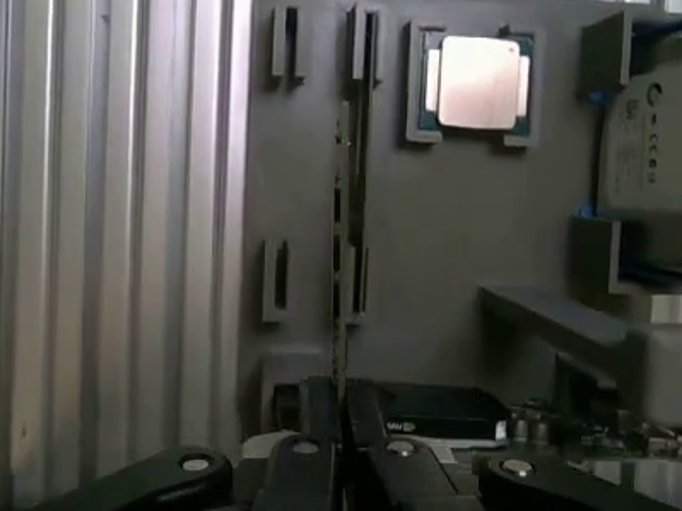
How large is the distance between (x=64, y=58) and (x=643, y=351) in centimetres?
26.5

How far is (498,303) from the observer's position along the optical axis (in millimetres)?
316

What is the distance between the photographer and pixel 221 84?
312mm

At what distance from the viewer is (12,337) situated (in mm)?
308

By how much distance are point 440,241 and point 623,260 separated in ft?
0.26

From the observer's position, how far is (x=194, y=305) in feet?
1.05

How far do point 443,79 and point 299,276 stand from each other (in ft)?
0.37

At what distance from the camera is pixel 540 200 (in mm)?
334

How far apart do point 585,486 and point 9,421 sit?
0.29 meters

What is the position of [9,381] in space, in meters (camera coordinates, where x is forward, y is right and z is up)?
(0.310, -0.157, -0.060)

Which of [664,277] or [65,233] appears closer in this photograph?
[664,277]

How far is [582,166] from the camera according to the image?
0.34 m

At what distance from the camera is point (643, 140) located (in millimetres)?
295

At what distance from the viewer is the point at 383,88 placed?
31.5 cm

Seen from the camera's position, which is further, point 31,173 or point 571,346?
point 31,173

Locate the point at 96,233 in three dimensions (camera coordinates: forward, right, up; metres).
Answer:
(0.310, -0.116, 0.010)
